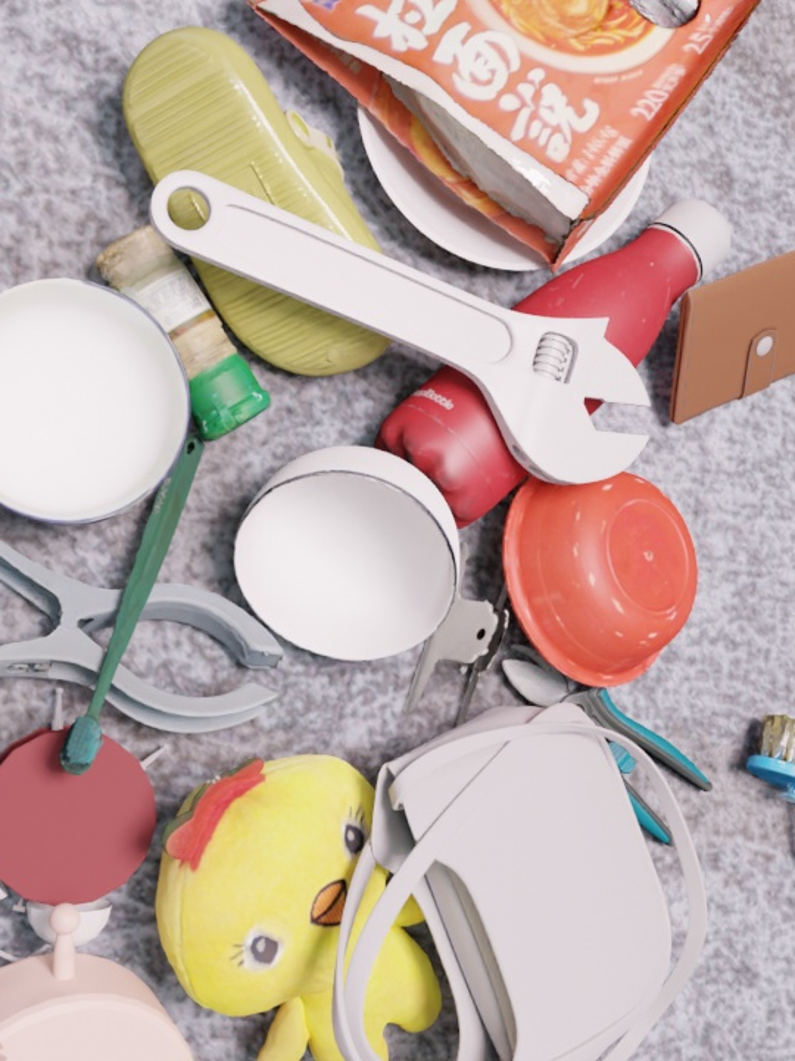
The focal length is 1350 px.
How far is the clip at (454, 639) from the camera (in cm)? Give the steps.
Edges: (469, 597), (408, 713)
True span across the view ≈ 7.0 cm
Span in pixels = √((469 − 408)² + (713 − 597)²) = 131 px
Depth = focal length × true span / span in pixels = 1350 × 7.0 / 131 = 72.1 cm
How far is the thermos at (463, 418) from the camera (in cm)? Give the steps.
Edges: (702, 201), (427, 477)
True span across the view ≈ 21.3 cm
Span in pixels = √((702 − 427)² + (477 − 201)²) = 390 px
Depth = focal length × true span / span in pixels = 1350 × 21.3 / 390 = 73.7 cm
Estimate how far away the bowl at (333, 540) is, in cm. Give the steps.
Edges: (233, 553), (460, 553)
True span across the view ≈ 11.6 cm
Span in pixels = 460 − 233 = 227 px
Depth = focal length × true span / span in pixels = 1350 × 11.6 / 227 = 69.0 cm
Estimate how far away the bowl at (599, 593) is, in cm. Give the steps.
Edges: (610, 477), (610, 687)
True span across the view ≈ 11.4 cm
Span in pixels = 687 − 477 = 210 px
Depth = focal length × true span / span in pixels = 1350 × 11.4 / 210 = 73.3 cm
